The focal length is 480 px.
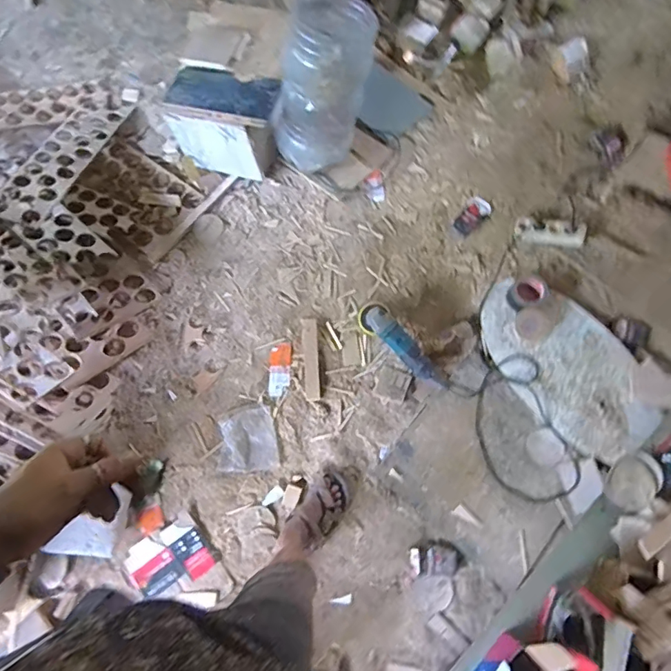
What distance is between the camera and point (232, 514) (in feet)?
4.361

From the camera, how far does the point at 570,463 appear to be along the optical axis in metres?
1.358

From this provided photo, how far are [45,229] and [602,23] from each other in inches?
93.46

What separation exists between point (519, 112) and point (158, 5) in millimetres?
1667

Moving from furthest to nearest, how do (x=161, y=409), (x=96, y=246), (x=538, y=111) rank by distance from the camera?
1. (x=538, y=111)
2. (x=96, y=246)
3. (x=161, y=409)

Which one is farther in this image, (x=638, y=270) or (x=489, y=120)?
(x=489, y=120)

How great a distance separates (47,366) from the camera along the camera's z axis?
1374 mm

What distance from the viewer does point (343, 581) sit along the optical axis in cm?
126.1

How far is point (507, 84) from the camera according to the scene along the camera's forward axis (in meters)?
1.957

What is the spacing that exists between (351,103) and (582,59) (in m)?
1.121

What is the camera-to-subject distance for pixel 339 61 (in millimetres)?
1443

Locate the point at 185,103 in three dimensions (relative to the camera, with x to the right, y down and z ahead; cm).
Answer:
(-50.2, -77.7, 160.8)

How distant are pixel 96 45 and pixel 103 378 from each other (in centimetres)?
166.7

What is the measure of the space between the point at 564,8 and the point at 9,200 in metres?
2.327

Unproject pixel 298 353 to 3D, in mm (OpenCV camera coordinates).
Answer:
(-114, 55, 1468)

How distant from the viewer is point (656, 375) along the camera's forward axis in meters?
1.475

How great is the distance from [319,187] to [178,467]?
104.4 cm

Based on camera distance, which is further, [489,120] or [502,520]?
[489,120]

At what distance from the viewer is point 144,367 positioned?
1.476 m

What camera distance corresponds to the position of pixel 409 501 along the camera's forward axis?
1317mm

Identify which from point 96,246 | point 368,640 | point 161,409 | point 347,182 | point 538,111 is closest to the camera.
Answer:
point 368,640

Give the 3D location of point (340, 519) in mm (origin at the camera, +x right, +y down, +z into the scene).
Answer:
(13, 494, 1294)

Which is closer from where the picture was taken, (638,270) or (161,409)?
(161,409)
